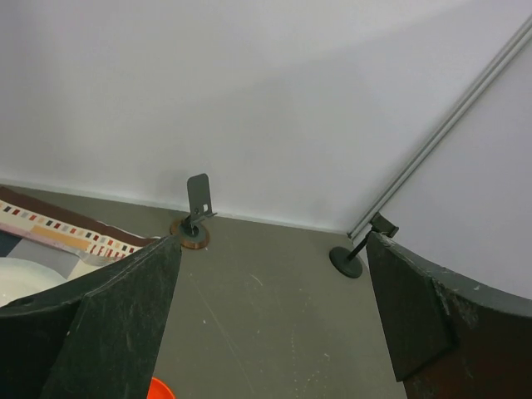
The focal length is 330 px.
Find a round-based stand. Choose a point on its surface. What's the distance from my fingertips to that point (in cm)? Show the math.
Where the fingertips would meet: at (272, 242), depth ≈ 14.9 cm
Round-based stand: at (352, 268), depth ≈ 95.5 cm
Ahead = object depth - fingertip depth = 95.5 - 14.9 = 80.6 cm
Right of the fingertips ≈ 24.0 cm
Down from the fingertips ≈ 18.1 cm
Total distance = sqrt(ahead^2 + right^2 + down^2) = sqrt(80.6^2 + 24.0^2 + 18.1^2) = 86.0 cm
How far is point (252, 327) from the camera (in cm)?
64.7
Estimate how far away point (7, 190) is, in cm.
60.4
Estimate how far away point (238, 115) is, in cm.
72.1
